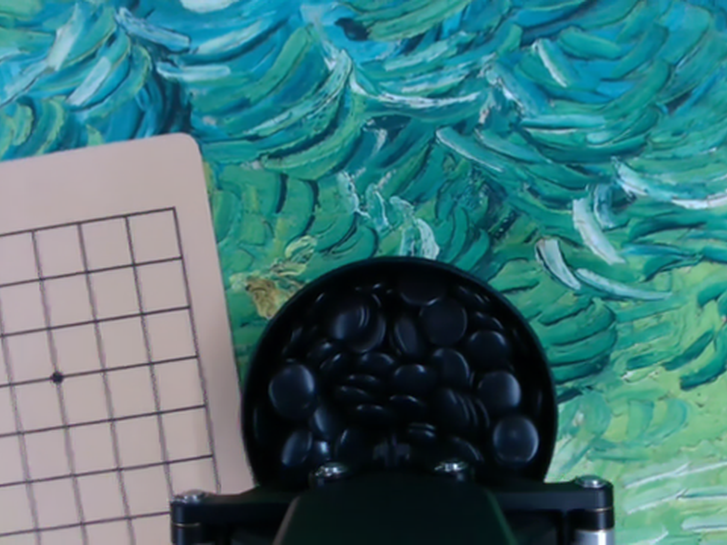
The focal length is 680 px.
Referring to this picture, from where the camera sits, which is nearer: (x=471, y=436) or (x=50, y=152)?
(x=471, y=436)

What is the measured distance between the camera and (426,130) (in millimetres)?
323

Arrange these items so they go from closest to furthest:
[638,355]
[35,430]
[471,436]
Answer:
[471,436] → [638,355] → [35,430]

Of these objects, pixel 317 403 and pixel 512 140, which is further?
pixel 512 140

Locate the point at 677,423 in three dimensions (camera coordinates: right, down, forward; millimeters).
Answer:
(148, 71, 316)

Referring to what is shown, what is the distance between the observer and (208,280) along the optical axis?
0.332 meters

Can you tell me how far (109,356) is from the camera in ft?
1.100

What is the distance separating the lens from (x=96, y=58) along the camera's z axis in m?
0.335

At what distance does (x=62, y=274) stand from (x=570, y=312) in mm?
243

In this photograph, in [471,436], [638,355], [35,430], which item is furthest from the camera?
[35,430]

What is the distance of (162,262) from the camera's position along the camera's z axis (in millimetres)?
333

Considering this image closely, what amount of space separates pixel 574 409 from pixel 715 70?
170 mm

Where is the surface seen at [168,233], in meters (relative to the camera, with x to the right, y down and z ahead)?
(-0.093, -0.018, 0.333)

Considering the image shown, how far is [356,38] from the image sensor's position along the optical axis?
325mm

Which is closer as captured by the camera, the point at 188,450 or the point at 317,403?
the point at 317,403

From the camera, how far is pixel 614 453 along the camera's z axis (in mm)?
318

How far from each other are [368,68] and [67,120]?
0.146 metres

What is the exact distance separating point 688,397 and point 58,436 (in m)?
0.301

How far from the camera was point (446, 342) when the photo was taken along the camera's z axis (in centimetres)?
28.7

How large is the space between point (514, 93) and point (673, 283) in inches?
4.59

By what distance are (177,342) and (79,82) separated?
13.2cm

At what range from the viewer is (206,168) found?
33.1cm

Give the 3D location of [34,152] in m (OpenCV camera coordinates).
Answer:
(-0.157, -0.057, 0.337)
